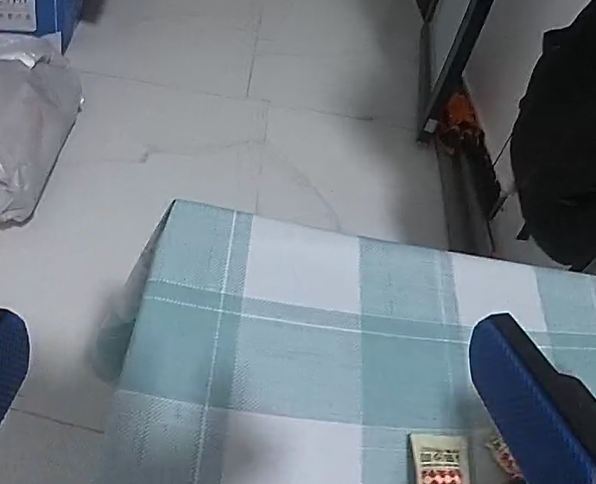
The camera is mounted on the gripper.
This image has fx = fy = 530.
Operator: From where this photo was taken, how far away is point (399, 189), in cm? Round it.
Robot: 108 centimetres
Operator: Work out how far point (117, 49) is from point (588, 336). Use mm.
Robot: 1180 millimetres
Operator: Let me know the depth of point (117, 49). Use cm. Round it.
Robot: 118 centimetres
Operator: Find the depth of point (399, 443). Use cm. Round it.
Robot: 29 centimetres
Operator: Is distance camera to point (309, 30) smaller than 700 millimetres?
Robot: no
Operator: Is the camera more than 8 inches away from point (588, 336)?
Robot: yes
